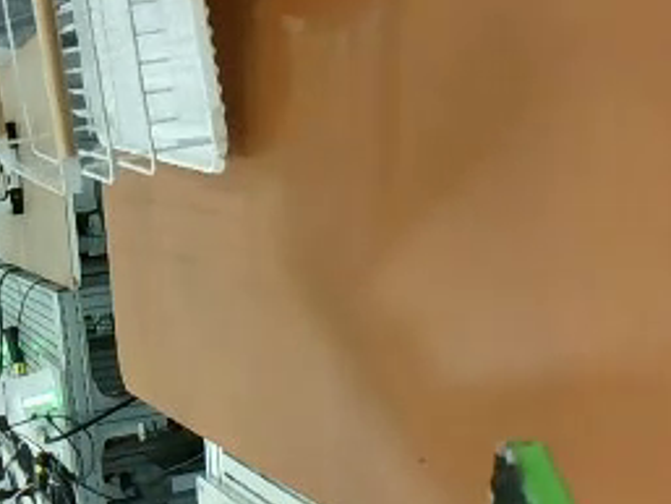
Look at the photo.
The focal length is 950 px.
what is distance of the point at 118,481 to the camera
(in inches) around 91.9 in
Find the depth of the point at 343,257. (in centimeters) around 67.1 cm
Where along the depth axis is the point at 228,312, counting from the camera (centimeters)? around 87.2 cm
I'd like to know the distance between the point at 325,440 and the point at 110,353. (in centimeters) around 158.1 cm
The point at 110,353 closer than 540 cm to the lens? yes
